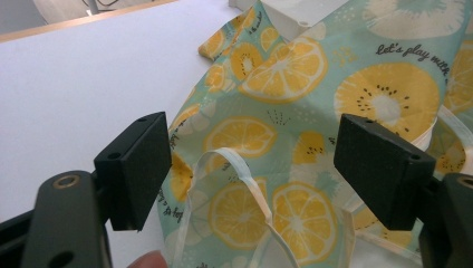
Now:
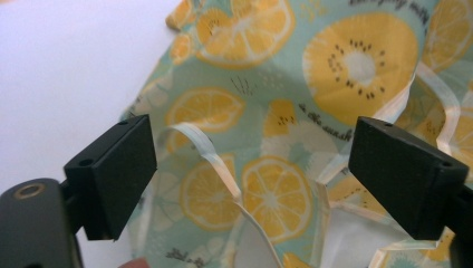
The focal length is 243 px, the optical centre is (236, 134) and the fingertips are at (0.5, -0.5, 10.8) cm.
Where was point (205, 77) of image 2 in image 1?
[244, 108]
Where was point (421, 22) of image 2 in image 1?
[442, 73]
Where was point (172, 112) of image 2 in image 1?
[211, 136]
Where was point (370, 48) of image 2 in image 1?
[396, 93]
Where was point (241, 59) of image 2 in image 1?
[279, 95]
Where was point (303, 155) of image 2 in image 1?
[330, 183]
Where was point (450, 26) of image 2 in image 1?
[467, 72]
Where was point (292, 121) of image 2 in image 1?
[321, 151]
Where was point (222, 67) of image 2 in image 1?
[261, 100]
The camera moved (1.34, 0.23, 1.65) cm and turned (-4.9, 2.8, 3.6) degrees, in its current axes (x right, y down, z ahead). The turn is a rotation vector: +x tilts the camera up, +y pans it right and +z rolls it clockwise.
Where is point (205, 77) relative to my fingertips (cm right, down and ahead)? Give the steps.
In image 1: (244, 108)
Lens distortion: small
With the camera's turn undone = (244, 108) rotated by (4.9, -2.8, -3.6) degrees = (230, 87)
Shift in x = 230 - 205 = 25 px
Pixels from centre = 230 - 236 = -6 px
Depth = (focal length · move right - pixels from centre · move ahead) / shift = (243 · 1.34 - (-6) · 1.65) / 25 = (325.62 - (-9.9)) / 25 = 335.52 / 25 = 13.4 cm
Right of the camera = (x - centre x) · depth / focal length = (205 - 236) · 13.4 / 243 = -1.7 cm
Down from the camera = (y - centre y) · depth / focal length = (77 - 134) · 13.4 / 243 = -3.1 cm
From the fingertips = (right, down, depth) - fingertips = (-1.7, -3.1, 13.4) - (0.5, -0.5, 10.8) = (-2.2, -2.6, 2.6) cm
Between the fingers? no
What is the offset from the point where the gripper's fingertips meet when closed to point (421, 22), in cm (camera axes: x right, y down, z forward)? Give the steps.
In image 1: (442, 73)
Lens distortion: small
With the camera's turn undone = (442, 73) rotated by (4.9, -2.8, -3.6) degrees = (423, 41)
Shift in y = 41 - 22 = 19 px
Pixels from centre = 41 - 134 = -93 px
Depth = (focal length · move down - pixels from centre · move ahead) / shift = (243 · 0.23 - (-93) · 1.65) / 19 = (55.89 - (-153.45)) / 19 = 209.34 / 19 = 11.0 cm
Right of the camera = (x - centre x) · depth / focal length = (421 - 236) · 11.0 / 243 = 8.4 cm
Down from the camera = (y - centre y) · depth / focal length = (22 - 134) · 11.0 / 243 = -5.1 cm
From the fingertips = (right, down, depth) - fingertips = (8.4, -5.1, 11.0) - (0.5, -0.5, 10.8) = (7.9, -4.6, 0.2) cm
Between the fingers? no
